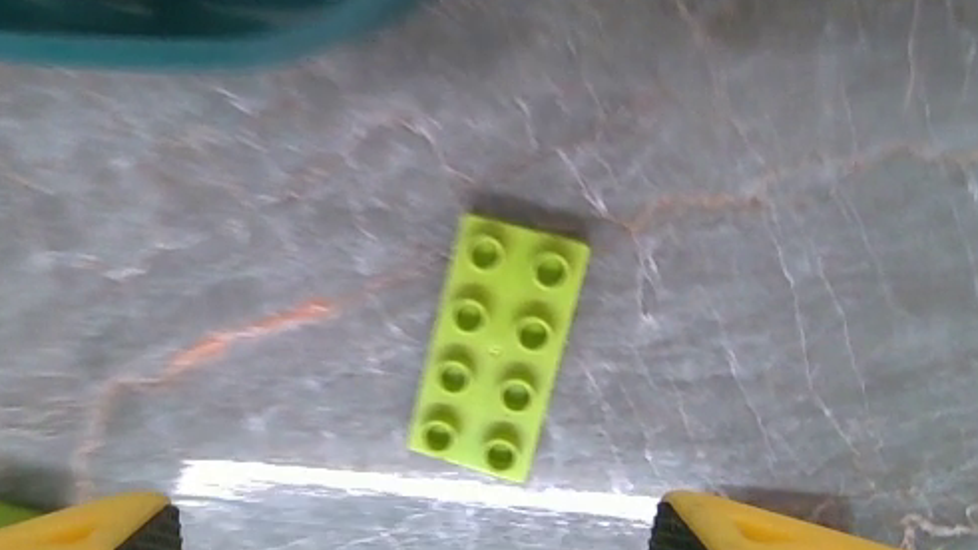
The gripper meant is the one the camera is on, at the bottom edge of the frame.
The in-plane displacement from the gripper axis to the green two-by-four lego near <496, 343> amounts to 2.1 cm right and 3.6 cm down.
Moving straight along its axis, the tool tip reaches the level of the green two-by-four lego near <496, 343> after 9.3 cm.
